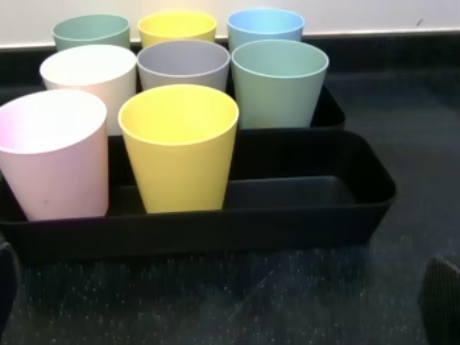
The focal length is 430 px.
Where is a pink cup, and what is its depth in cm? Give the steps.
Location: (44, 134)
Edges: (43, 93), (47, 219)
Size in pixels = √((47 − 43)² + (219 − 93)²) = 126 px
Real size ≈ 8.3 cm
Distance from the camera = focal length × real size / size in pixels = 430 × 8.3 / 126 = 28.3 cm
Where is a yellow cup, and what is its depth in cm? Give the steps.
Location: (179, 119)
Edges: (176, 84), (183, 209)
Size in pixels = √((183 − 176)² + (209 − 84)²) = 125 px
Real size ≈ 8.4 cm
Distance from the camera = focal length × real size / size in pixels = 430 × 8.4 / 125 = 28.9 cm
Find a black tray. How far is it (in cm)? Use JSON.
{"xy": [311, 186], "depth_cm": 34.6}
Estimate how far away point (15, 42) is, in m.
0.487
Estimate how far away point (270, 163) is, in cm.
34.5
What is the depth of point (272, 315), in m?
0.251
